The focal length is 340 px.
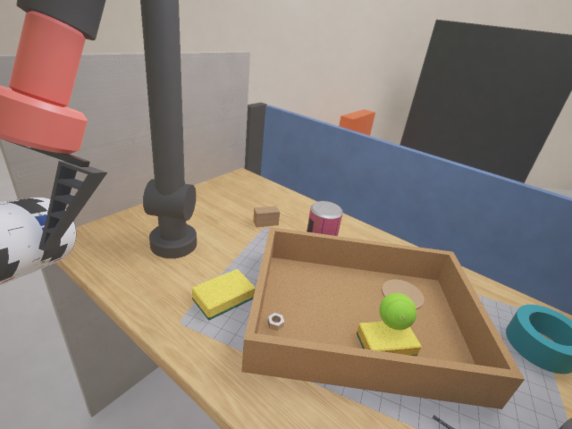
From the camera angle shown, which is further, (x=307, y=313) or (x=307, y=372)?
(x=307, y=313)

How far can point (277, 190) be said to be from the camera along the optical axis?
106.5cm

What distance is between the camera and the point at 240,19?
2.433 metres

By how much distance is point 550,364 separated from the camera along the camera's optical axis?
1.915 feet

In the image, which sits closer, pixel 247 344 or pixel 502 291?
pixel 247 344

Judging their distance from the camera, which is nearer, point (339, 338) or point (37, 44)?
point (37, 44)

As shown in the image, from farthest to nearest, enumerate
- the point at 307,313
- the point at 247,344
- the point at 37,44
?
the point at 307,313, the point at 247,344, the point at 37,44

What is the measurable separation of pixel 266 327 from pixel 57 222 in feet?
1.258

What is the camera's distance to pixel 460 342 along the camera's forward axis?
62.0 cm

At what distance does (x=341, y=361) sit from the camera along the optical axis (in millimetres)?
496

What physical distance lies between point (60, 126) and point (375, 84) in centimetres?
272.6

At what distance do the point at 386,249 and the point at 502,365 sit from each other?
0.953ft

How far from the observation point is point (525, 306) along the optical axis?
0.657m

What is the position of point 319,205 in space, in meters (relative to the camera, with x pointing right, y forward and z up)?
(0.076, 0.784, 0.021)

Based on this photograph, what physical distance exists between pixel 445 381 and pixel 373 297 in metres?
0.219

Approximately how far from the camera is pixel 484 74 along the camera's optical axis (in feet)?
6.637

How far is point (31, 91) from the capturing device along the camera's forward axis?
0.937 feet

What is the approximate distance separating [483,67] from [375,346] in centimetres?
207.5

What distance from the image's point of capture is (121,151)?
812 mm

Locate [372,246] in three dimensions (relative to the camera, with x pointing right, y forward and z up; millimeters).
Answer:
(185, 735, -68)

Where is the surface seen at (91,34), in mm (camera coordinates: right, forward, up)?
(-170, 300, 157)

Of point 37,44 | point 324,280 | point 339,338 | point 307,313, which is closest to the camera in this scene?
point 37,44

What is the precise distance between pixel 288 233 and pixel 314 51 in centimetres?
221.7
